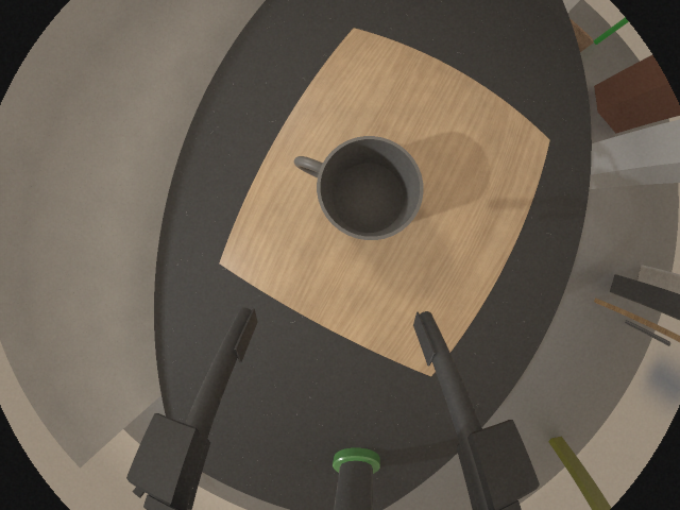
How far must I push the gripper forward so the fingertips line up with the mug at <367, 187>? 17.0 cm
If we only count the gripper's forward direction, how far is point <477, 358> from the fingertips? 9.0 cm
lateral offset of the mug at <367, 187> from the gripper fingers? right: 3.4 cm
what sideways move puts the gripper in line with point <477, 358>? right: 20.5 cm
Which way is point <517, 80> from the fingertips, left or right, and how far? right: 28.2 cm
